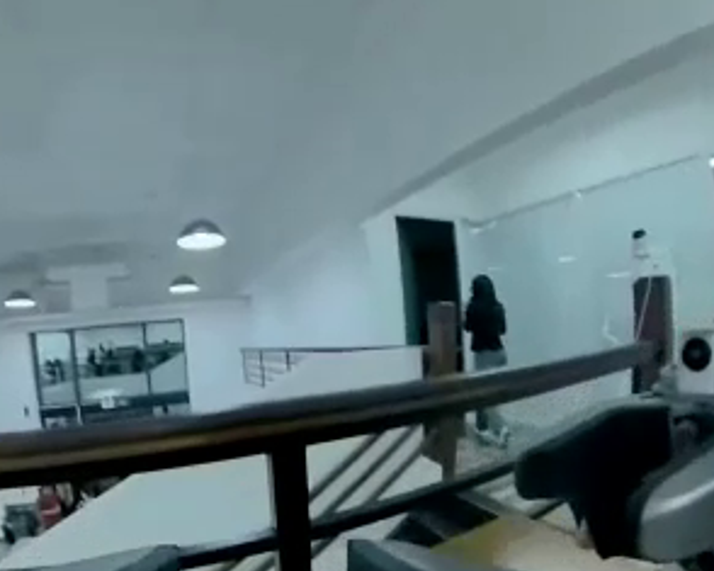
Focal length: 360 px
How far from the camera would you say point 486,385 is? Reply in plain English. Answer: The depth is 682 mm.
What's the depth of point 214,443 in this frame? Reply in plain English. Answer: 418 mm.
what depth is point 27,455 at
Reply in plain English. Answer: It's roughly 299 mm from the lens.
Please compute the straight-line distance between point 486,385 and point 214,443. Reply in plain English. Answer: It comes to 508 mm.
